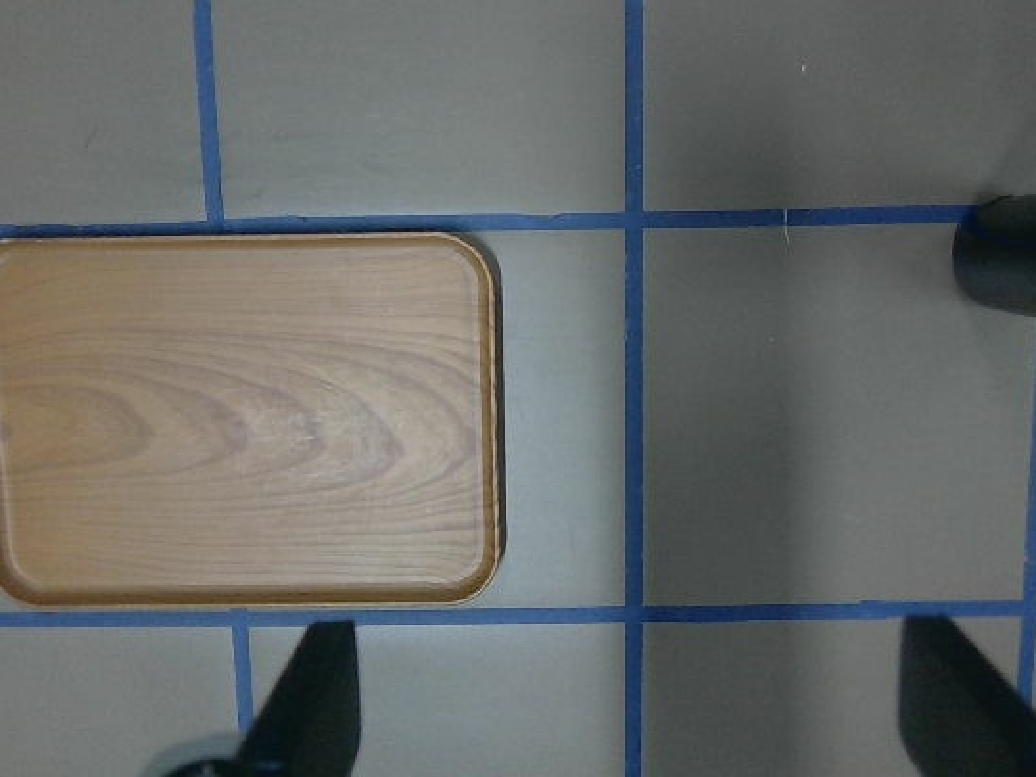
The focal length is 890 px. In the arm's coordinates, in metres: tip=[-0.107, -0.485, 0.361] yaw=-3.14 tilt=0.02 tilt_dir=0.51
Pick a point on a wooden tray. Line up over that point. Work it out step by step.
Wooden tray: pixel (223, 421)
Where the gripper would land: (584, 346)
Gap right in the image ≈ -0.215 m
Gap up in the image ≈ -0.043 m
Image right, in the arm's axes = (cos(yaw), sin(yaw)) = (cos(-3.14), sin(-3.14)) = (-1.000, -0.002)
Image up, in the arm's axes = (-sin(yaw), cos(yaw)) = (0.002, -1.000)
Move = gap right × image right + gap up × image up = -0.215 × (-1.000, -0.002) + (-0.043) × (0.002, -1.000) = (0.215, 0.043) m
Goal = tip + move = (-0.107, -0.485) + (0.215, 0.043) = (0.108, -0.442) m
Length of the move = √(0.215² + 0.043²) = 0.219 m
Already lined up (within 0.02 m)? 0.219 ≥ 0.02, so no
